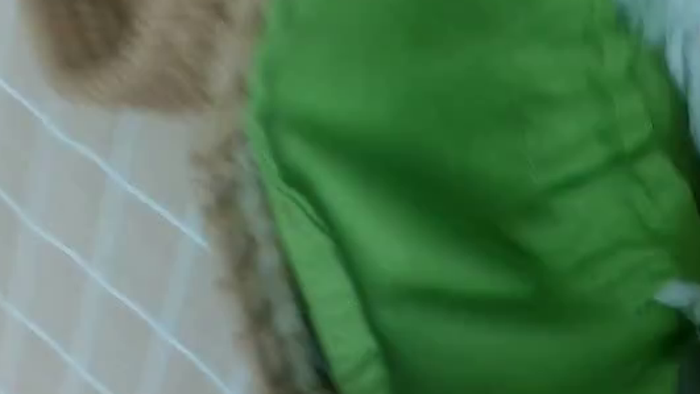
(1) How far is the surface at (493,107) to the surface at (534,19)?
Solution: ~22 millimeters
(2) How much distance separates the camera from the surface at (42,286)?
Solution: ~504 millimeters
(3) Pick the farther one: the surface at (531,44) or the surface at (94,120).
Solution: the surface at (94,120)
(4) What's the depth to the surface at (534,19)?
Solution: ~260 millimeters
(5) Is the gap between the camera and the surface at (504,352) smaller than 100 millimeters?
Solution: no
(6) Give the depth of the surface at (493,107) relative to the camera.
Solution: ~260 millimeters
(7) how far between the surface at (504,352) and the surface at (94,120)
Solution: ~248 millimeters
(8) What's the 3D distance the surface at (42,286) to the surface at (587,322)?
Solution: ~306 millimeters
